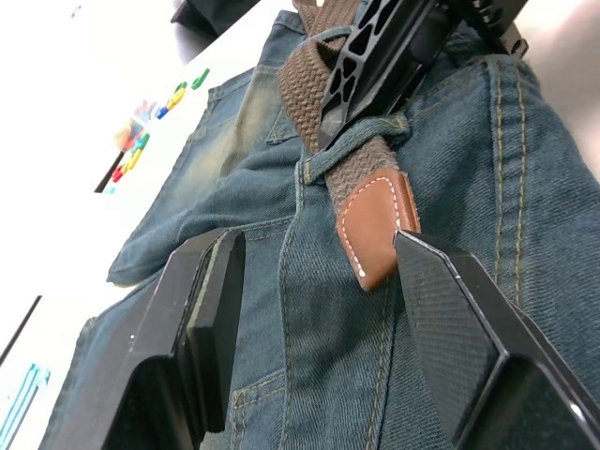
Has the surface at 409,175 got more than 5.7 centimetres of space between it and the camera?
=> Yep
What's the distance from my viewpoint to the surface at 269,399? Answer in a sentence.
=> The camera is 14.8 centimetres from the surface at 269,399.
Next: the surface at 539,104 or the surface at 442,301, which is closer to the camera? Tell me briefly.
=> The surface at 442,301, I think.
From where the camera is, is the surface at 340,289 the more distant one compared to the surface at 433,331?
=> Yep
